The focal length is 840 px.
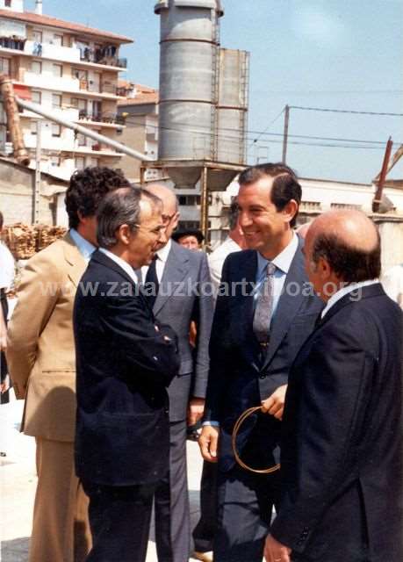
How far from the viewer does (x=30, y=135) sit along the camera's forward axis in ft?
240

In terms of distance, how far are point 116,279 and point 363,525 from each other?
1.31 metres

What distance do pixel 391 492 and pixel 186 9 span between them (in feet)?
122

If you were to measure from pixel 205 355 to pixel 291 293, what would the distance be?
112cm

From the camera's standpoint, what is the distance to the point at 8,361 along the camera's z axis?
3.99 m

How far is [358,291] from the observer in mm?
2607

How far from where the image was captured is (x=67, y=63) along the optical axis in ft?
260

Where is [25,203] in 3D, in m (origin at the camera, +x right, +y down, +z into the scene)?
(-7.22, -3.18, 34.34)

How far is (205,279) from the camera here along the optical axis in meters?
4.61

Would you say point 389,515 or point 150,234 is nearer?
point 389,515

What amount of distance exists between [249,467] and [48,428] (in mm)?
1023

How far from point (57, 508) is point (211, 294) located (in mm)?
1397

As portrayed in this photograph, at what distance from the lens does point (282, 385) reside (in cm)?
345

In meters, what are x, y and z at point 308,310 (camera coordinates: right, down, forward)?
(0.45, 0.12, 3.53)

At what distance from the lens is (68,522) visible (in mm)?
4016

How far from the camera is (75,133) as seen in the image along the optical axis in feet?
179

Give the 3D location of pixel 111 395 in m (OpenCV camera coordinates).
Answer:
(-0.35, 0.44, 3.22)

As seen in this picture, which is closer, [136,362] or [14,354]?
[136,362]

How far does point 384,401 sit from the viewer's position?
2.53m

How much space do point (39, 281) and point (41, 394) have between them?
1.76 ft

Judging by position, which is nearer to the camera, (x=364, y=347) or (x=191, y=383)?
(x=364, y=347)

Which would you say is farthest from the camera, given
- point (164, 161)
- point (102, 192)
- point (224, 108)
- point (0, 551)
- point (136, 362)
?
point (224, 108)

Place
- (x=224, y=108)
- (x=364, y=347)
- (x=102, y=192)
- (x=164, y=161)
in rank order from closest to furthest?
(x=364, y=347)
(x=102, y=192)
(x=164, y=161)
(x=224, y=108)
